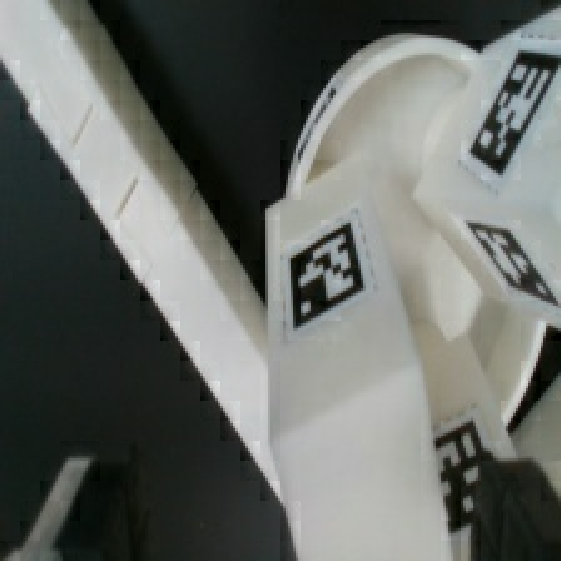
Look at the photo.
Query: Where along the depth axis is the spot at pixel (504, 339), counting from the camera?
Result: around 16.4 centimetres
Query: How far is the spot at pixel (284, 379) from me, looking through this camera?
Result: around 9.7 centimetres
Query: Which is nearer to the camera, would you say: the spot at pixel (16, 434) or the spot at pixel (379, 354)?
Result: the spot at pixel (379, 354)
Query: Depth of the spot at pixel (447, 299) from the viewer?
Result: around 16.9 centimetres
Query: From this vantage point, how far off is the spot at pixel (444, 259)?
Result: around 16.7 centimetres
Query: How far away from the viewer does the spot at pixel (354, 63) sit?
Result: around 14.4 centimetres
